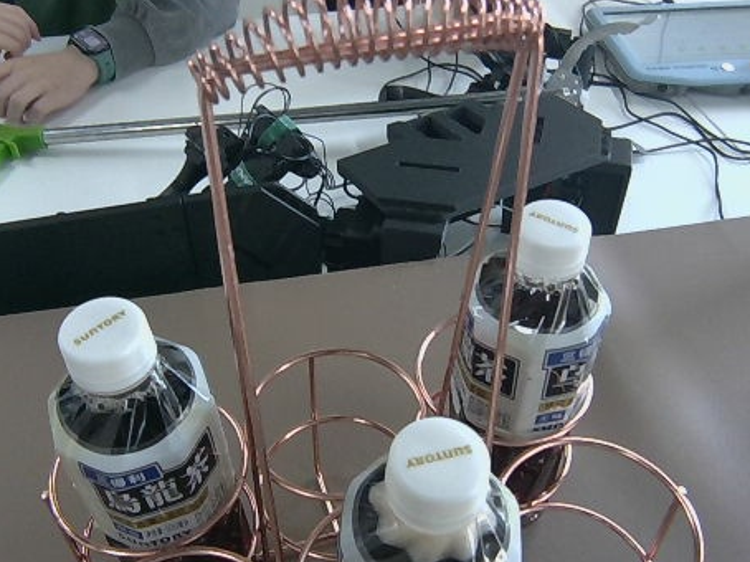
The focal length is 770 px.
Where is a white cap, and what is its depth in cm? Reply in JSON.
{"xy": [109, 351], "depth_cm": 27.4}
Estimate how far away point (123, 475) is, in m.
0.296
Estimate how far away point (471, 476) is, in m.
0.250
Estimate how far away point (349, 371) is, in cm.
50.0
